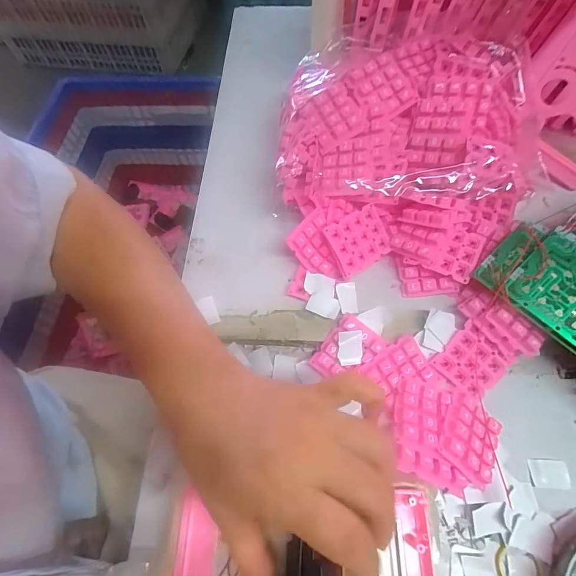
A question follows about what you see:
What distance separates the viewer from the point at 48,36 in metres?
1.573

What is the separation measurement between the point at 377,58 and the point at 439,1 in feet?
0.344

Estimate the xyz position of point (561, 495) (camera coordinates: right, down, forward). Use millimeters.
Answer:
(210, 159, 266)

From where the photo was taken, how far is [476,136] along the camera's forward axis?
31.1cm

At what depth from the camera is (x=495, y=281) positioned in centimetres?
29.8

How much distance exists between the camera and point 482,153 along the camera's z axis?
30.6 cm

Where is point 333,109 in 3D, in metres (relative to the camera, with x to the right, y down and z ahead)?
(0.043, -0.171, 0.333)

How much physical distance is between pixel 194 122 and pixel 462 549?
1085 millimetres

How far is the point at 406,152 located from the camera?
0.331 metres

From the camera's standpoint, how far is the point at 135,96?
94.9 cm

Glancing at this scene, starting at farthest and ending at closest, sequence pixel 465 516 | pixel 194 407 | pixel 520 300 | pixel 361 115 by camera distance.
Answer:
pixel 361 115 → pixel 520 300 → pixel 465 516 → pixel 194 407

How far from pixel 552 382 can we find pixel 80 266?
40.3 centimetres

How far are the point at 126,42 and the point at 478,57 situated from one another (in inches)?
66.09

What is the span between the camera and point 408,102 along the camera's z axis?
33.6 cm

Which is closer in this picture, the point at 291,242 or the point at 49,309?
the point at 291,242

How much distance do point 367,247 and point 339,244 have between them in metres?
0.030

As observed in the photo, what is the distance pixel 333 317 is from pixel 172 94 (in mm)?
892

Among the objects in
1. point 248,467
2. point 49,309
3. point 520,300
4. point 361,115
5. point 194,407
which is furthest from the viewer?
point 49,309

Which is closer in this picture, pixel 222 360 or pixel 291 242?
pixel 222 360

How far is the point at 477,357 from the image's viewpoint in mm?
302

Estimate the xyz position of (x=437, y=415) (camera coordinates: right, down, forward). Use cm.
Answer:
(11.8, 10.1, 27.5)

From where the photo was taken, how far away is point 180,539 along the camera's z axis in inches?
9.27

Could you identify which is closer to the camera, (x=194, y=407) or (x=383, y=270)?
(x=194, y=407)
